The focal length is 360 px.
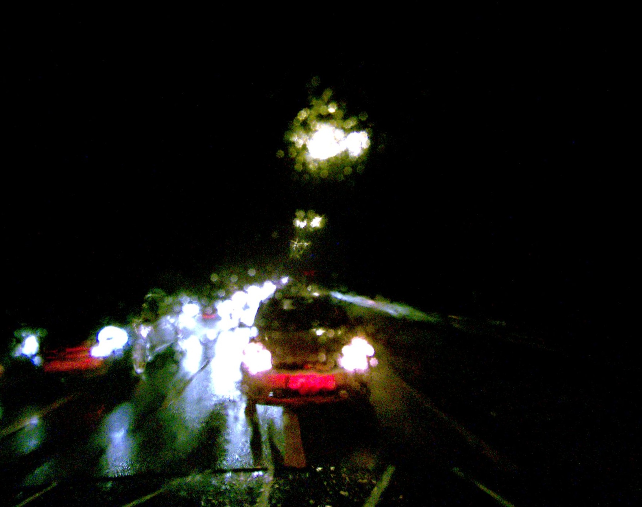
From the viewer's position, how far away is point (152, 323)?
21.6 feet

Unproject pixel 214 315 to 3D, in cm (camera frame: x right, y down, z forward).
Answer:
(-401, 229, 1297)

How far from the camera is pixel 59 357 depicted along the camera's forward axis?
491cm

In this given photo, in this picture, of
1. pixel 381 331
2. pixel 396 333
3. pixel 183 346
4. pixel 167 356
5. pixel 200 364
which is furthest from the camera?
pixel 381 331

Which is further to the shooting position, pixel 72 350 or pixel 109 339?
pixel 109 339

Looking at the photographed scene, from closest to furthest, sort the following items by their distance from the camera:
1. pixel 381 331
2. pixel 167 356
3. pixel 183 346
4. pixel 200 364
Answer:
1. pixel 200 364
2. pixel 167 356
3. pixel 183 346
4. pixel 381 331

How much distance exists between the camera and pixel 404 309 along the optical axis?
10556 millimetres

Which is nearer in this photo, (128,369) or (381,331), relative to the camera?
(128,369)

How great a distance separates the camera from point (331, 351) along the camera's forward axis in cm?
423

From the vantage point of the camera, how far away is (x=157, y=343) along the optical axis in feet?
22.8

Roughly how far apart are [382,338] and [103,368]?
7.20 metres

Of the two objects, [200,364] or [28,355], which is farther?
[200,364]

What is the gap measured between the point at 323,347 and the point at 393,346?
4.73m

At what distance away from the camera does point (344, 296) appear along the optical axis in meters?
20.8

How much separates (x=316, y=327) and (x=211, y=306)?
8.27 meters

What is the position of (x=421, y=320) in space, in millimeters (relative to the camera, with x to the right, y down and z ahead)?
(2575, 1748, 9530)

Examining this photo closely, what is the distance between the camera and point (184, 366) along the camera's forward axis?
7220 mm

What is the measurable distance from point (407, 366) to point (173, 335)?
5174 millimetres

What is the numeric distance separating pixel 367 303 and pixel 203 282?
161 feet

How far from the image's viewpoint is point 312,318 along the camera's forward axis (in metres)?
6.02

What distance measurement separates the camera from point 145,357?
610cm

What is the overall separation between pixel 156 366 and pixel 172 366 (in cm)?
34

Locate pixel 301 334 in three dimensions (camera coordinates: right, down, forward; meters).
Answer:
(-0.30, 1.30, 5.67)
